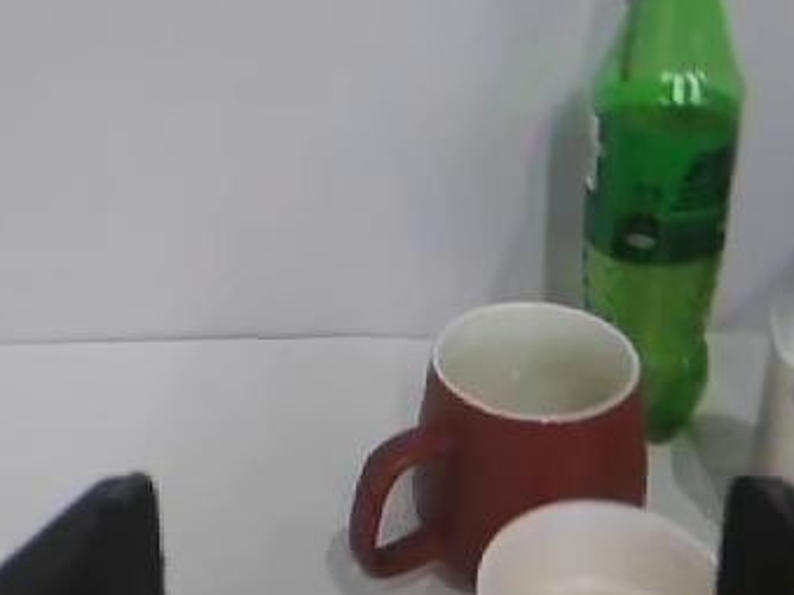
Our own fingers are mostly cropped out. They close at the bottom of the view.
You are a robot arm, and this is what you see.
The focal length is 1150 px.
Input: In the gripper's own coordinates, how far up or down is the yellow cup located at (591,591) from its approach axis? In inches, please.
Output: 6.1 inches down relative to the gripper axis.
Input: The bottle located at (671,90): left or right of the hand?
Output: Hmm, right.
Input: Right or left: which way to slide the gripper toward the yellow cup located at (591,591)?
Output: Right, as far as I can tell.
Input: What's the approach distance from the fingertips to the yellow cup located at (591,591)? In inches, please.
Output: Around 7.9 inches to go.
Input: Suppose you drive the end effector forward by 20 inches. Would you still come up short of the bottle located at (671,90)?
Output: No.
